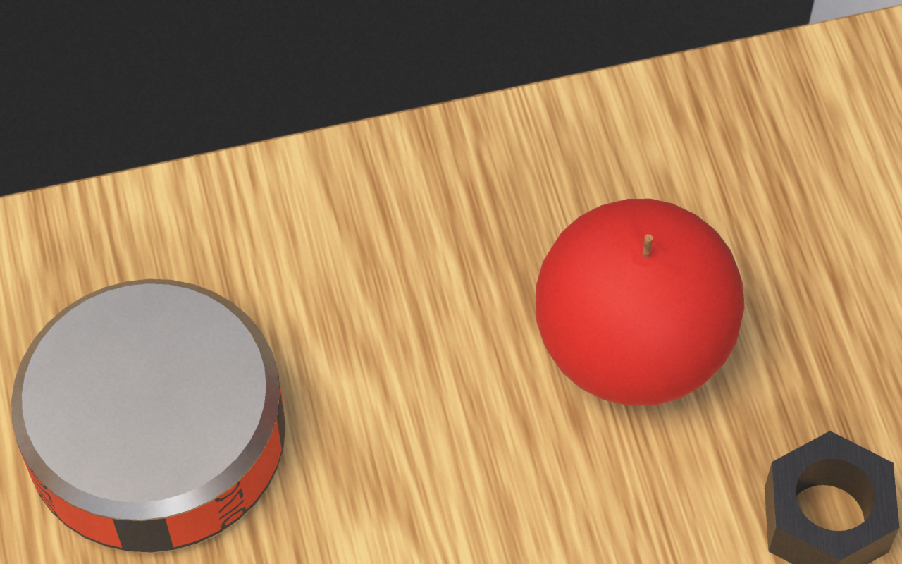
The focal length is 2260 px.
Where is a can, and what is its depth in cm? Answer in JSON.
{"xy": [149, 415], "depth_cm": 70.8}
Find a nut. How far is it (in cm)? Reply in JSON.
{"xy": [843, 474], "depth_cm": 72.4}
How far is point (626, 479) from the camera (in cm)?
73.5
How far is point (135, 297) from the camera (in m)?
0.729
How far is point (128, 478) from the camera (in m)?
0.698
